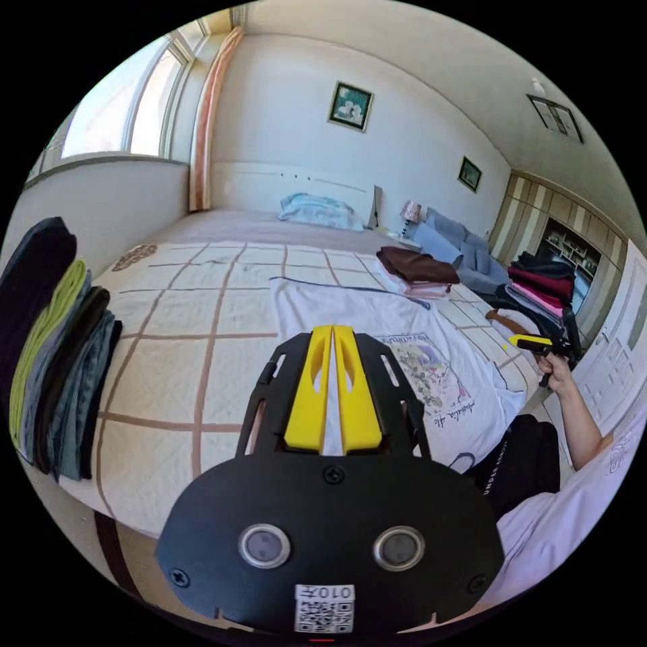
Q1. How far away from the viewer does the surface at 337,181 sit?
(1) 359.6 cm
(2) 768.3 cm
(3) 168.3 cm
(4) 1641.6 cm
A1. 3

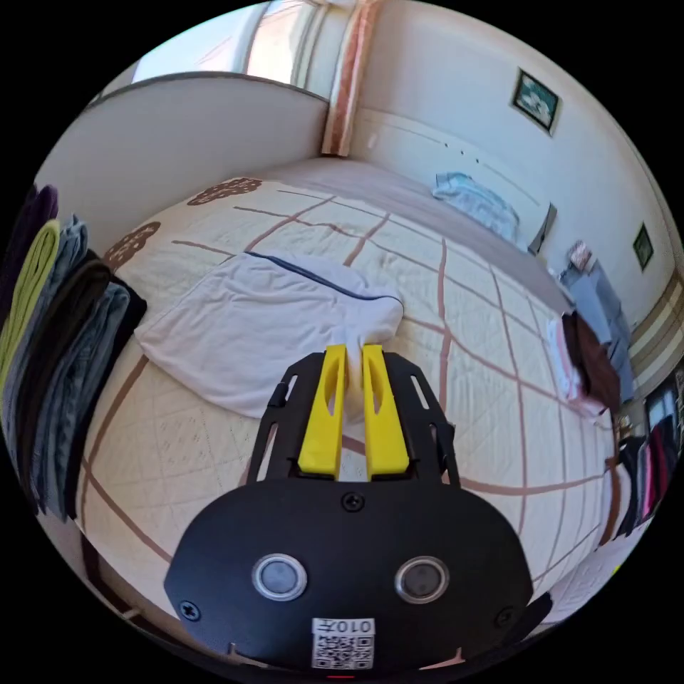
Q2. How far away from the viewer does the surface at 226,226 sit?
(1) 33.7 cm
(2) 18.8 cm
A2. 1

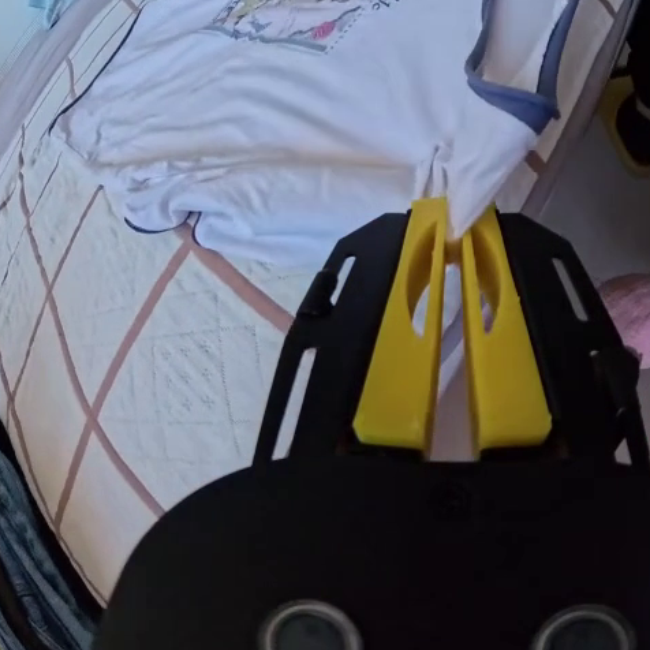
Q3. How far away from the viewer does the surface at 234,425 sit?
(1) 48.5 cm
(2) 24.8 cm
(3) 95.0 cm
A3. 2

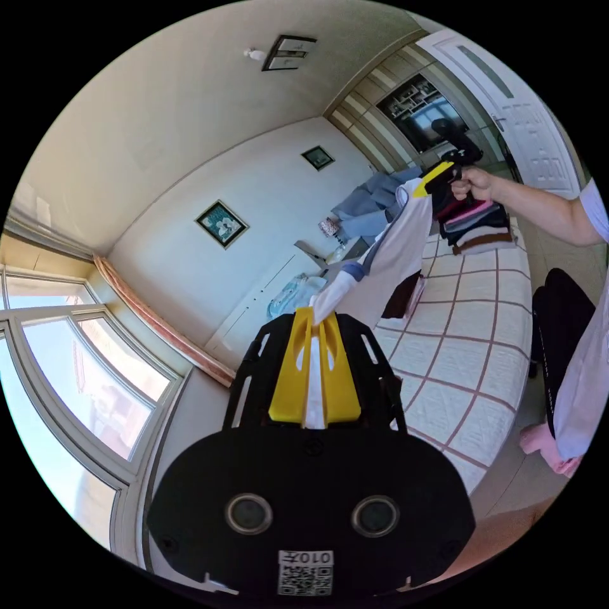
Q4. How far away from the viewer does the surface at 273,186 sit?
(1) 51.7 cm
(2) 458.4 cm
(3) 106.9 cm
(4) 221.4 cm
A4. 4

